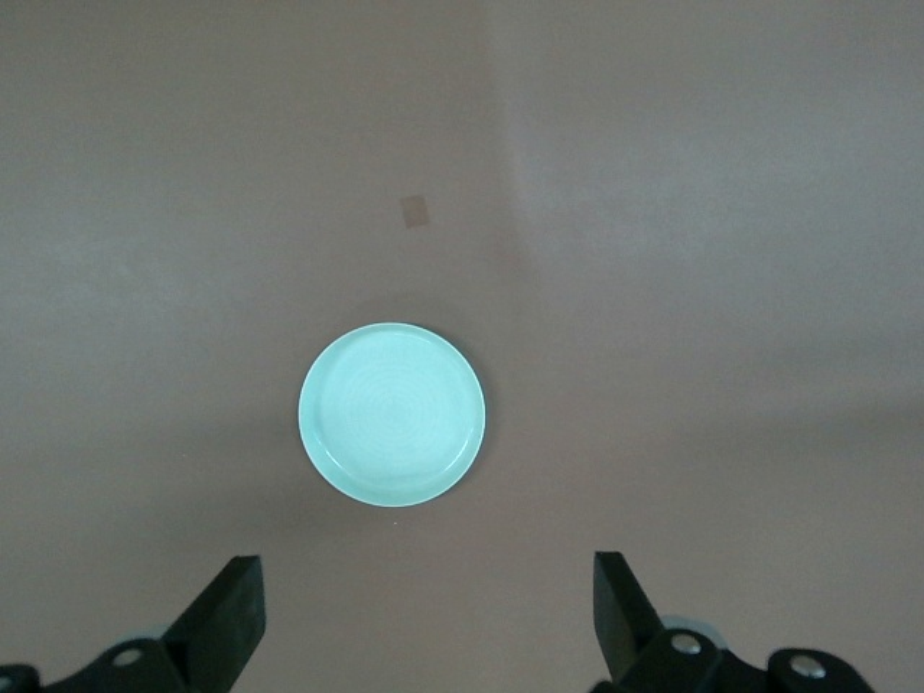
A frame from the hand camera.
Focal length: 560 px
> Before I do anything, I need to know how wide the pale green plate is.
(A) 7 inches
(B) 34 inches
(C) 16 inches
A
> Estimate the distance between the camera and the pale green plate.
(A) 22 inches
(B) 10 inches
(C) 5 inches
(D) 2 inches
A
